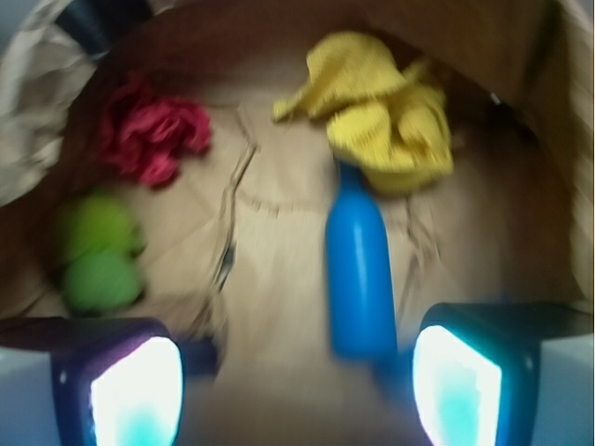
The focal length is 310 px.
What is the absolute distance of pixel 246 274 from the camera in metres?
0.17

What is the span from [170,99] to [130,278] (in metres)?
0.10

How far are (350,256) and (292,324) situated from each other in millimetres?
51

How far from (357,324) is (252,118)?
0.450 feet

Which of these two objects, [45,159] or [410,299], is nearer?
[45,159]

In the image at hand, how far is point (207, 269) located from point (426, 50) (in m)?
0.17

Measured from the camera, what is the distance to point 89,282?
0.513 ft

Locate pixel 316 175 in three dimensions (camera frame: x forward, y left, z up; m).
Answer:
(0.187, -0.021, 0.032)

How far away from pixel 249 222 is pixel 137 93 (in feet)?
0.31

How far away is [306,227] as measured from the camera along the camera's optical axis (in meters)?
0.18

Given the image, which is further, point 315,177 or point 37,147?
point 315,177

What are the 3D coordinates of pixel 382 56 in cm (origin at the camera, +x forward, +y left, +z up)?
(15.7, -5.3, 9.1)

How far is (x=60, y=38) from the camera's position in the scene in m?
0.11

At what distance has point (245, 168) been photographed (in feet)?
0.62

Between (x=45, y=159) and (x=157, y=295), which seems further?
(x=157, y=295)

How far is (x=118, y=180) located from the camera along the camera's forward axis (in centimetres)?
18.6

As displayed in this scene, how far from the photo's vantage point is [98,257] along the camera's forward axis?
0.525 feet

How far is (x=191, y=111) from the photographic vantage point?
17.3 centimetres

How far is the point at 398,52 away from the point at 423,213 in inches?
3.55

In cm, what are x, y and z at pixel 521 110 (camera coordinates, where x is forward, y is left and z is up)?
(13.7, -11.4, 5.6)

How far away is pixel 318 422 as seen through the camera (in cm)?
15.8
